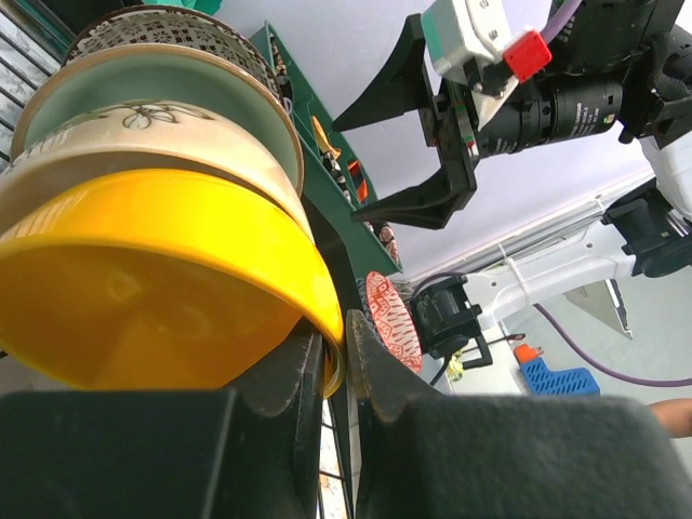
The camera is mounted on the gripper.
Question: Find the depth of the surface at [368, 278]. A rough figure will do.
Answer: 45 cm, roughly.

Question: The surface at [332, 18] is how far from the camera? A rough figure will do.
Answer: 55 cm, roughly.

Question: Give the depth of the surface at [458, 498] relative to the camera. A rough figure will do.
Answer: It's roughly 3 cm from the lens.

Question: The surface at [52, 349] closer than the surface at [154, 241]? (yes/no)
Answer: no

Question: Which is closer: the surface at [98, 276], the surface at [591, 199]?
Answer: The surface at [98, 276] is closer to the camera.

